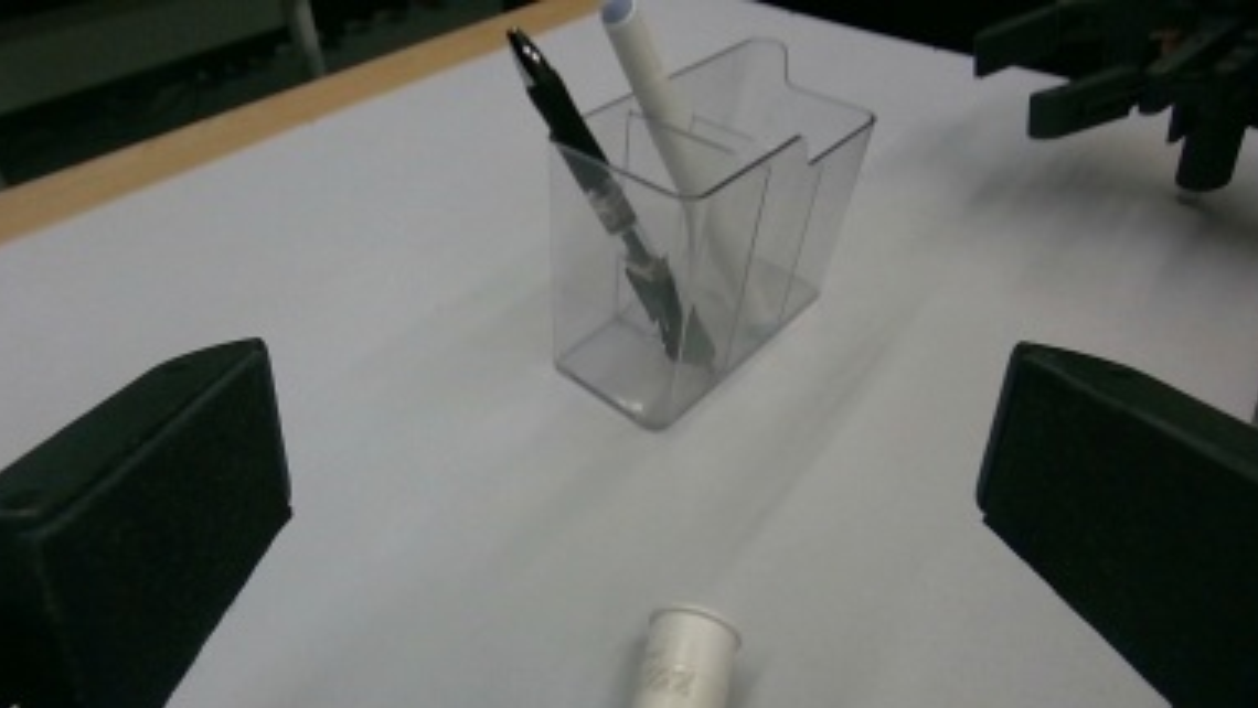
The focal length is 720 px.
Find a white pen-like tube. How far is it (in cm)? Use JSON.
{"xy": [693, 636], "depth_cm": 19.6}
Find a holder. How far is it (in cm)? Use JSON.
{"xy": [663, 315], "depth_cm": 24.3}
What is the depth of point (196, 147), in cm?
47.8
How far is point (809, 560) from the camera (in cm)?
24.1
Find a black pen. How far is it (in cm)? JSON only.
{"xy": [643, 266], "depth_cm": 23.4}
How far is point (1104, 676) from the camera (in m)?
0.21
